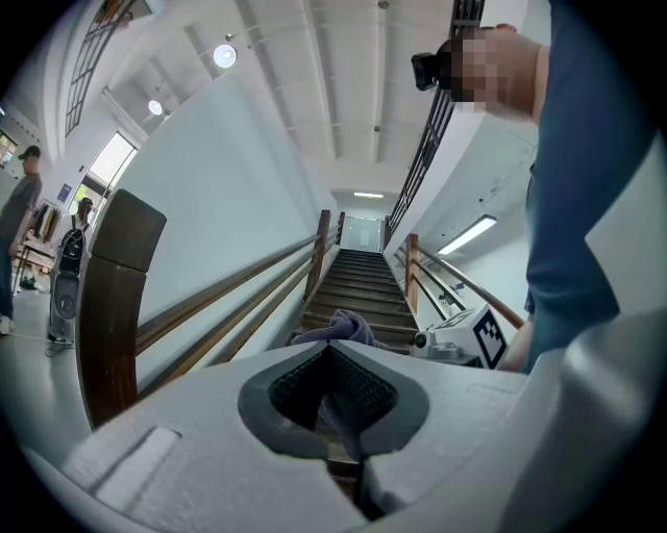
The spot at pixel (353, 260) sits 352 centimetres from the camera.
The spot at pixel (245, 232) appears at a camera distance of 82 centimetres.
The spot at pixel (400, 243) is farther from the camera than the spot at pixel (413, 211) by 58 centimetres.
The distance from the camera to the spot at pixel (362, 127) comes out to 401 centimetres.
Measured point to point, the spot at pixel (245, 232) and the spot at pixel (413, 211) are 218 centimetres apart.
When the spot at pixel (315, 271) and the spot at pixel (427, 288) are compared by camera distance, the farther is the spot at pixel (315, 271).
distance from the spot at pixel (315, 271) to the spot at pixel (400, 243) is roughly 161 centimetres
